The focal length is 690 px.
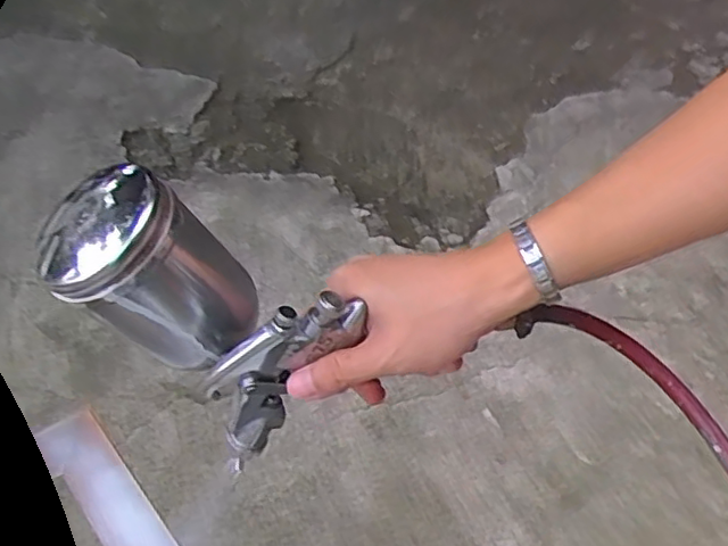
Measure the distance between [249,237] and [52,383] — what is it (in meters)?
0.474

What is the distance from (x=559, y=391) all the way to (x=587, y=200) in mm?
854

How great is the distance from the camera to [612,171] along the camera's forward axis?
14.05 inches

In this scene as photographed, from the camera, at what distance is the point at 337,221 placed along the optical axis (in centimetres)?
147.2

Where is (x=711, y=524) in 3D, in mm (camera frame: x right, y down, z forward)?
(513, 372, 1023)

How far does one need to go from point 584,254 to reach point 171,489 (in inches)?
32.94

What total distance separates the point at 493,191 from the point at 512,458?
0.730 meters

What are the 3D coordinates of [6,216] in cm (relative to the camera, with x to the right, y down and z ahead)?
(-75.5, -11.9, 146.4)

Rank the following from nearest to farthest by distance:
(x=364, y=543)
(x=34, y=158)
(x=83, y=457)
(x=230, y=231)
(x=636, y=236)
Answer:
(x=636, y=236)
(x=83, y=457)
(x=364, y=543)
(x=230, y=231)
(x=34, y=158)

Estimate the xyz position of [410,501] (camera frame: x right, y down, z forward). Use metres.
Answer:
(0.068, 0.338, 1.028)

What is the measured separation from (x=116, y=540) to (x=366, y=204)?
107.1 cm

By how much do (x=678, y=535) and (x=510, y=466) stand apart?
0.835 feet

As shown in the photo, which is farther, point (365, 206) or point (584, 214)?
point (365, 206)

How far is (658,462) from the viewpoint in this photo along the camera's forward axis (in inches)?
43.00

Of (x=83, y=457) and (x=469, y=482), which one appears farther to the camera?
(x=469, y=482)

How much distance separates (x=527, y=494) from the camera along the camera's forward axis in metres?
1.048

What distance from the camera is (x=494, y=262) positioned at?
0.366 m

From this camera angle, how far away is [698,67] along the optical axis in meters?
2.137

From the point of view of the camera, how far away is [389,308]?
0.364 meters

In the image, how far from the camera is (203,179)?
1566 millimetres

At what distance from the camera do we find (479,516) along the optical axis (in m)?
1.018

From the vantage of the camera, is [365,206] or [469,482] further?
[365,206]

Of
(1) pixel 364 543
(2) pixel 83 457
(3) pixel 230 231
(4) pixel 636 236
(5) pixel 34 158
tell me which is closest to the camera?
(4) pixel 636 236
